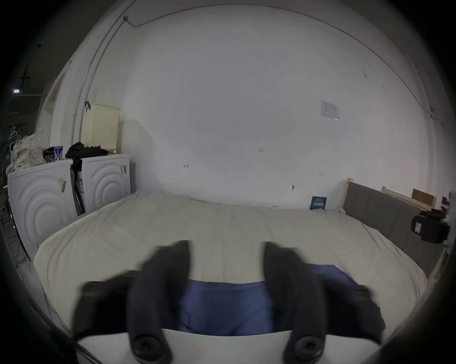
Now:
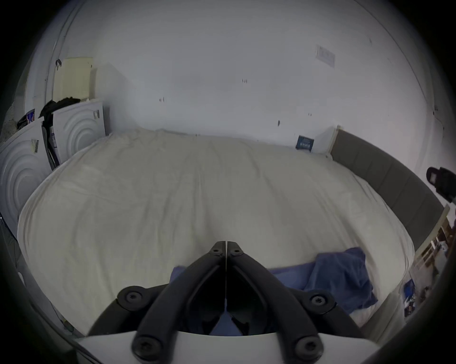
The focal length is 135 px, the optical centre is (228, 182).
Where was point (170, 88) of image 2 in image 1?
[193, 156]
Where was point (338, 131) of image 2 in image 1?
[349, 183]
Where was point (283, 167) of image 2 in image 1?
[297, 237]
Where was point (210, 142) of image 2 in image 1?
[232, 213]
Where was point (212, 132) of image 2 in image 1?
[232, 199]
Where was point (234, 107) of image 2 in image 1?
[251, 176]
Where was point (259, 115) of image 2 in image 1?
[275, 182]
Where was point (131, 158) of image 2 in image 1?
[162, 228]
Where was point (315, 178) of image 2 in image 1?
[327, 242]
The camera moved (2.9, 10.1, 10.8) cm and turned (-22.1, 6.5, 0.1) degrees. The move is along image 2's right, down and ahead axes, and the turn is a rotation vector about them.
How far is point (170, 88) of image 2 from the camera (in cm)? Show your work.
In image 1: (193, 156)
Lens distortion: too large to triangulate
Depth by eye ~ 84.9 cm
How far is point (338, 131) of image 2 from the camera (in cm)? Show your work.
In image 1: (349, 183)
Lens distortion: too large to triangulate
Depth by eye ~ 91.6 cm
